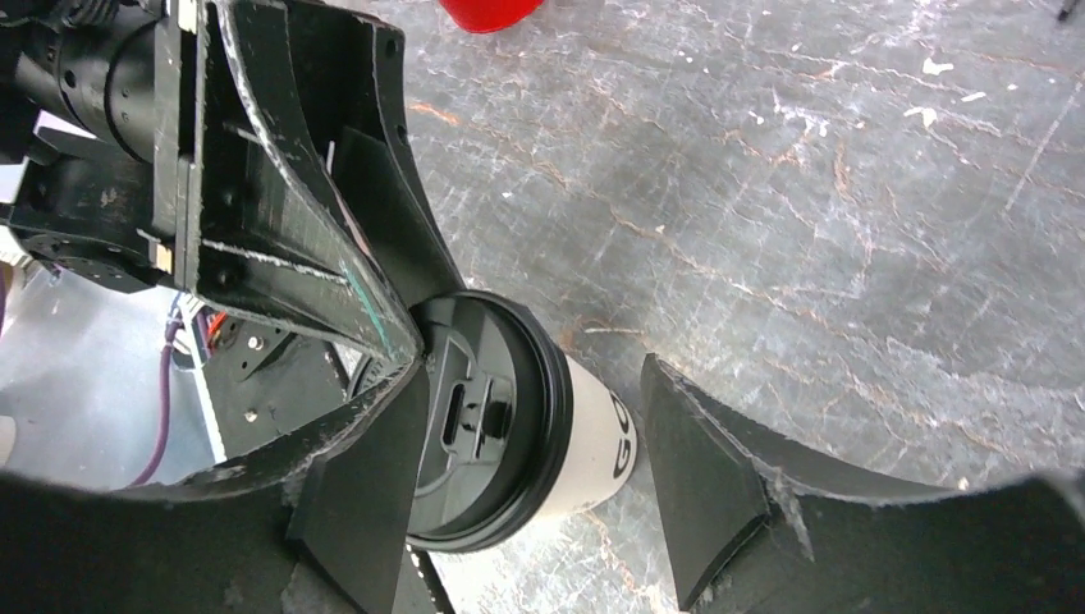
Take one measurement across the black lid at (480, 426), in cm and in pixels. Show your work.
Physical span ≈ 7.3 cm
Endpoints: (477, 530), (484, 301)
Span in pixels = √((484 − 477)² + (530 − 301)²) = 229 px
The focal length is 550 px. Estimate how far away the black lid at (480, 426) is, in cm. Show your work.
Depth = focal length × physical span ÷ span in pixels = 550 × 7.3 ÷ 229 = 17.5 cm
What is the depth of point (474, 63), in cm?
39.9
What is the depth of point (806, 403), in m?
0.239
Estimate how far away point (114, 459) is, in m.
0.476
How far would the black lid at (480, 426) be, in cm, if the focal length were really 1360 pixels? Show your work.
Depth = focal length × physical span ÷ span in pixels = 1360 × 7.3 ÷ 229 = 43.4 cm
